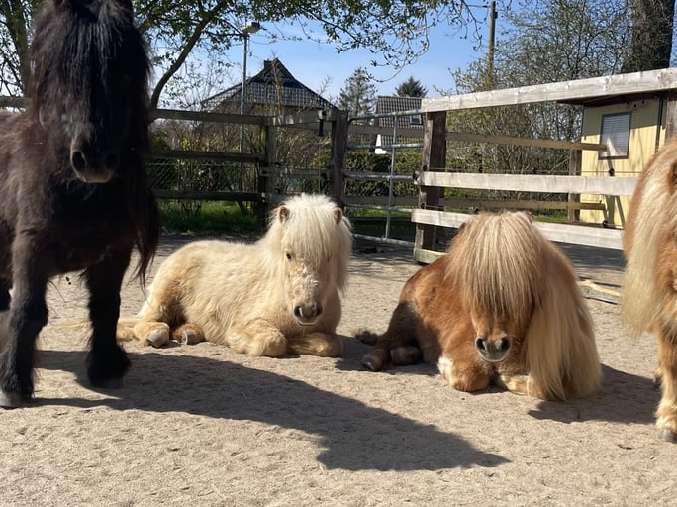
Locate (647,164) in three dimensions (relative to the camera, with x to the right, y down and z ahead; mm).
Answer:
(1942, -556, 3942)

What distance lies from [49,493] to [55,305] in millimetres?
4292

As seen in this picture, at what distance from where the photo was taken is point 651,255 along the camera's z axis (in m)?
3.03

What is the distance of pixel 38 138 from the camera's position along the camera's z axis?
3.46 m

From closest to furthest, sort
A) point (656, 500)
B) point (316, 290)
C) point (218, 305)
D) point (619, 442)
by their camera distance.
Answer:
point (656, 500), point (619, 442), point (316, 290), point (218, 305)

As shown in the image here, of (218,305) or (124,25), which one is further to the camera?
(218,305)

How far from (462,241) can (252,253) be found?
7.46 ft

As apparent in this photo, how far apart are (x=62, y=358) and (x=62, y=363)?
0.15 meters

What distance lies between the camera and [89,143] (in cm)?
301

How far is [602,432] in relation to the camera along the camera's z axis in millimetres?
3377

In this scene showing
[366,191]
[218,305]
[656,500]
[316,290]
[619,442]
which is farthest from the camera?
[366,191]

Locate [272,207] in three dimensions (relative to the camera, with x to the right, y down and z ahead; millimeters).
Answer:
(-1370, -957, 13104)

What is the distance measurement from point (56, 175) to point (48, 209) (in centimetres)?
18

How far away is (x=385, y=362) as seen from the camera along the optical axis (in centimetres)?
473

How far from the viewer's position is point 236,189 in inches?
545

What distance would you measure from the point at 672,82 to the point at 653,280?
11.3 ft

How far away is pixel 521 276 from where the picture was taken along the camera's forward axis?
141 inches

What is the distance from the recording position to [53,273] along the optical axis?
3.49m

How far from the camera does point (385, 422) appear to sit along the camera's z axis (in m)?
3.49

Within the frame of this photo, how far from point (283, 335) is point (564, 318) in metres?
2.15

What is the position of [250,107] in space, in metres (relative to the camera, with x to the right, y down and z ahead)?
(-2.36, -3.94, 17.04)

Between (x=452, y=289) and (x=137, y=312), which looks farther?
(x=137, y=312)

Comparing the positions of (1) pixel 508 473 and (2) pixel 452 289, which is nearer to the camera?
(1) pixel 508 473
